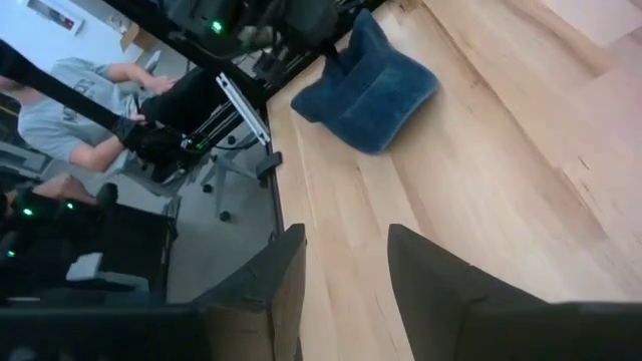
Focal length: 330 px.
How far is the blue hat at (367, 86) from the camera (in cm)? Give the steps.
True size ≈ 14.2 cm
Opposite edges: (331, 131), (397, 51)
Apparent size = √((397 - 331)² + (131 - 51)²) = 104 px
Depth = focal length × true size / apparent size = 330 × 14.2 / 104 = 45.1 cm
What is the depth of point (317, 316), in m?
0.407
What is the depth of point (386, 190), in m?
0.411
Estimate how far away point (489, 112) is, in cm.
36.3
